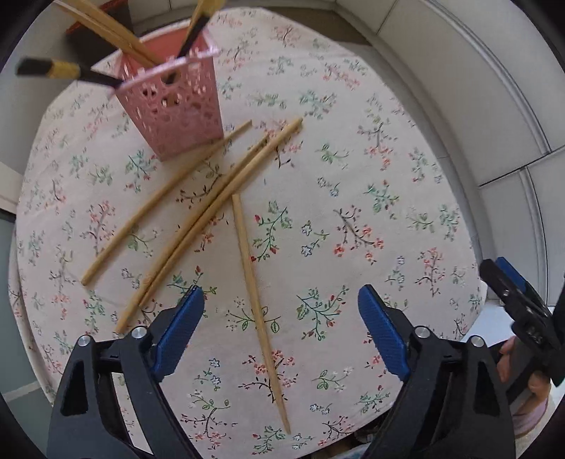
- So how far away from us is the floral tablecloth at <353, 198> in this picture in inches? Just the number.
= 8.0
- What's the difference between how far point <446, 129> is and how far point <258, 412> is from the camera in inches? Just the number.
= 15.3
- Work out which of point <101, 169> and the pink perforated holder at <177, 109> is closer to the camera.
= pink perforated holder at <177, 109>
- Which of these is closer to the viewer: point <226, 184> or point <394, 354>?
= point <394, 354>
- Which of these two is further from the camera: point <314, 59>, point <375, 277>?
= point <314, 59>
